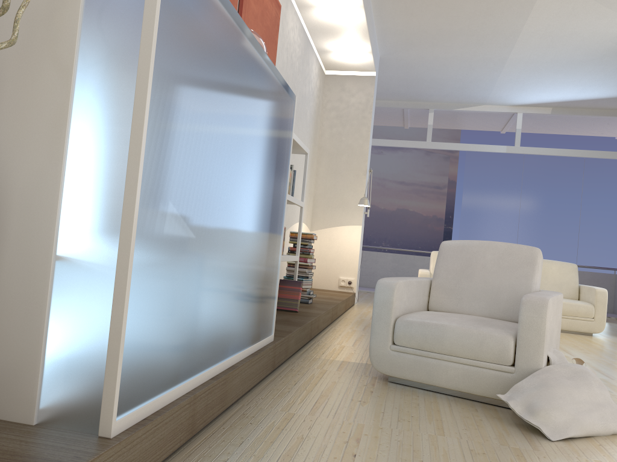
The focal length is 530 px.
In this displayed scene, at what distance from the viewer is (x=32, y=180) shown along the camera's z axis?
4.76ft

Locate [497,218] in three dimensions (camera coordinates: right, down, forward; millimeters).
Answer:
(3361, -230, 9507)

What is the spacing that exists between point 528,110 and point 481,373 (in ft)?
26.0

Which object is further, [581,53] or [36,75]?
[581,53]

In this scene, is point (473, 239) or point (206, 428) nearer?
point (206, 428)

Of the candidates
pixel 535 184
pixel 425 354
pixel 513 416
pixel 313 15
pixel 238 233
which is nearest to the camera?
pixel 238 233

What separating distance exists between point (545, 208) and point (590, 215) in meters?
0.73

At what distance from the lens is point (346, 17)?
5791mm

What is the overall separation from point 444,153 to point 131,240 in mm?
16617

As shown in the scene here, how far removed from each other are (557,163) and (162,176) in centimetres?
923

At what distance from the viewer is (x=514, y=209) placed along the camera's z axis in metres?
9.46

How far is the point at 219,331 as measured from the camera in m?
2.11

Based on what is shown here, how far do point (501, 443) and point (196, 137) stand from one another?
1661 millimetres

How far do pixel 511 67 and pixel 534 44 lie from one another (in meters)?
0.85

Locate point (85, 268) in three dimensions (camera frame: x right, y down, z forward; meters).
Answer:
(-0.59, 0.10, 1.42)

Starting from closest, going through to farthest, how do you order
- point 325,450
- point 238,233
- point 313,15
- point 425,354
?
point 325,450
point 238,233
point 425,354
point 313,15

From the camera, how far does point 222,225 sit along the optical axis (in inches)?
80.2

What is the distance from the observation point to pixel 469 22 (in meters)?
6.39

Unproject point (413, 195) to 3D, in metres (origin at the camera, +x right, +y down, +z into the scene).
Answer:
(3.12, -1.07, 15.94)

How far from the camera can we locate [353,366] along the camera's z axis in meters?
3.30

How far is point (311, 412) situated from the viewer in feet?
7.50

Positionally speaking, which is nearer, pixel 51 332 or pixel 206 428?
pixel 51 332

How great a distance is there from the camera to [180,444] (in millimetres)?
1749
